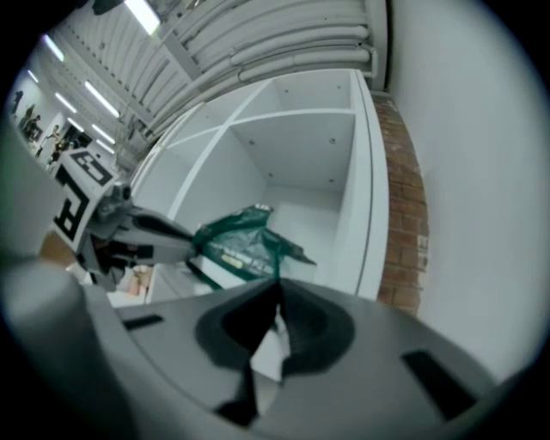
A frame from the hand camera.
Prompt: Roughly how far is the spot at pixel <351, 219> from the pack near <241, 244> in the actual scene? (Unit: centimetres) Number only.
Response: 12.5

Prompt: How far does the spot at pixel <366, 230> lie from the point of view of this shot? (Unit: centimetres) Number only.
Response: 9.9

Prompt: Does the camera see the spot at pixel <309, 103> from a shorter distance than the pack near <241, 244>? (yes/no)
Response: no

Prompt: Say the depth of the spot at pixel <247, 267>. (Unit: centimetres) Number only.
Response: 13.6

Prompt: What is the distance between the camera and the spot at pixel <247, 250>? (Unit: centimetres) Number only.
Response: 14.8

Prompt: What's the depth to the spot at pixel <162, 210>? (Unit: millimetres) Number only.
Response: 461

